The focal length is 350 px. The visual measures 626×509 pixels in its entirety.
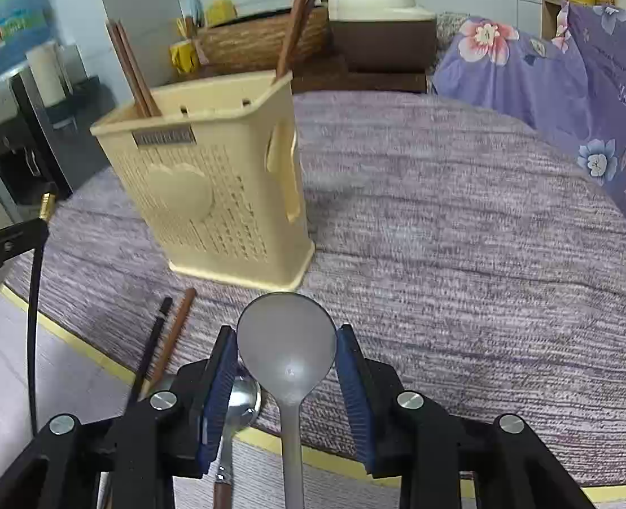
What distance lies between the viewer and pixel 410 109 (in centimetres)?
48.7

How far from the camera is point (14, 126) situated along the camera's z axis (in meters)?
0.628

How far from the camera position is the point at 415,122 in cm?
45.7

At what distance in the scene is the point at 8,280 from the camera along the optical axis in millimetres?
341

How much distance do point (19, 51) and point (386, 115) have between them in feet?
3.225

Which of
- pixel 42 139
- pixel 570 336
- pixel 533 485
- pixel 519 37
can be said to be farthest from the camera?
pixel 42 139

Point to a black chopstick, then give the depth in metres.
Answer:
(153, 346), 0.251 metres

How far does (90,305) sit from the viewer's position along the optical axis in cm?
29.3

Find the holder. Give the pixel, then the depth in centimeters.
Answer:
(218, 199), 22.2 centimeters

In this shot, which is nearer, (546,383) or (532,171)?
(546,383)

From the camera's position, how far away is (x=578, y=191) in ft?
1.003

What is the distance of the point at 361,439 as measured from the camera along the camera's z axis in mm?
80

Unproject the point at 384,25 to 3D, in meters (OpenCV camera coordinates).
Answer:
(0.149, -0.445, 0.563)

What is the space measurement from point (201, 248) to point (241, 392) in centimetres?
12.6

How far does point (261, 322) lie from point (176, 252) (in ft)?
0.657

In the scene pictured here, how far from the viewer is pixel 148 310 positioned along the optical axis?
282mm

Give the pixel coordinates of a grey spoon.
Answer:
(288, 346)

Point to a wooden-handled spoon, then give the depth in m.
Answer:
(229,448), 0.191 m

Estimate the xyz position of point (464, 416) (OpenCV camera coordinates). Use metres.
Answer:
(0.096, 0.100, 0.185)

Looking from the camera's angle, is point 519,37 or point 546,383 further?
point 519,37

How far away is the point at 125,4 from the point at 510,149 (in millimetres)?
1055

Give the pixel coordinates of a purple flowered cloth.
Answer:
(624, 109)
